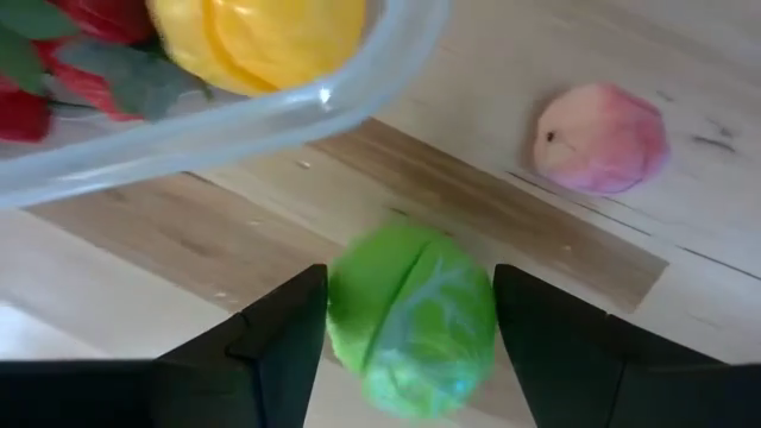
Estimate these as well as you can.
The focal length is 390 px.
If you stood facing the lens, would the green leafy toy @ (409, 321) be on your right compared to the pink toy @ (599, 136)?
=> yes
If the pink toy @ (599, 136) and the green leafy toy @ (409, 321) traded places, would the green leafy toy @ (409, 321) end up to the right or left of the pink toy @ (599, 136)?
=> right
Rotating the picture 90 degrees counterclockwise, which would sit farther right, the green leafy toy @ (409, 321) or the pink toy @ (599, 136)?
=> the green leafy toy
